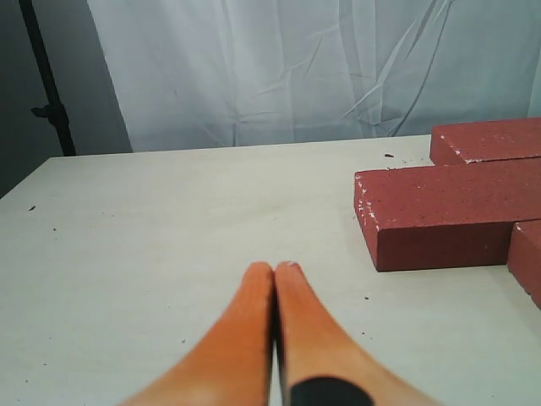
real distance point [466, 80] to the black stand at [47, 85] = 0.688 metres
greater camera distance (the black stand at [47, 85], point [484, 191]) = the black stand at [47, 85]
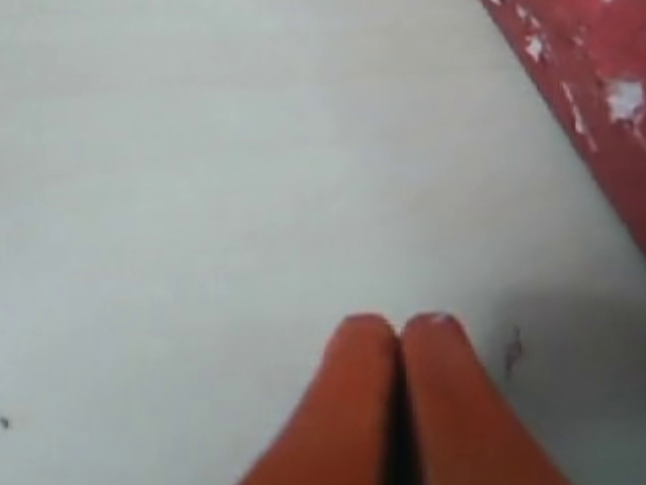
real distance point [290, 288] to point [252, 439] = 0.024 metres
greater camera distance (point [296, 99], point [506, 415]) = point [296, 99]
